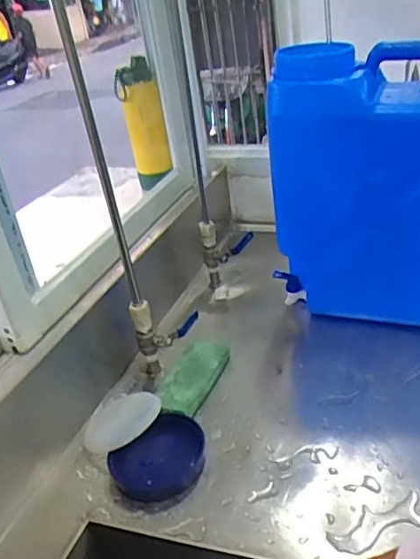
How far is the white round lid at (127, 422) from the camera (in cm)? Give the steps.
Endpoints: (85, 448), (154, 394)
Physical span ≈ 12.0 cm
Span in the image = √((154 − 85)² + (448 − 394)²) = 88 px
Focal length ≈ 540 px
Distance = focal length × physical span / span in the image = 540 × 12.0 / 88 = 73.6 cm
